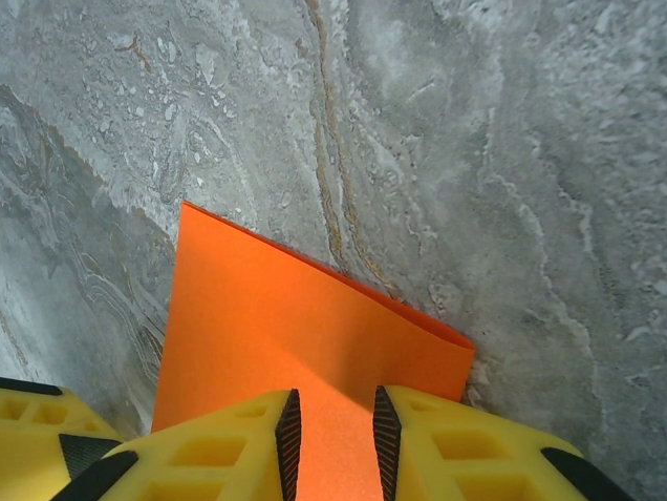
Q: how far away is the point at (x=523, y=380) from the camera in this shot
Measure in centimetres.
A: 7.7
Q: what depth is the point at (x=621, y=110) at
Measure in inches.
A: 2.5
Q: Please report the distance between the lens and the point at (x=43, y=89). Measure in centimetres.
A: 16.7
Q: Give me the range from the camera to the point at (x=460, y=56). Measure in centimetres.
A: 7.5
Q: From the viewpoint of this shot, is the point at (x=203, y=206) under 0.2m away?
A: yes
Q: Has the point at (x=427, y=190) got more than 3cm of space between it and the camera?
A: yes
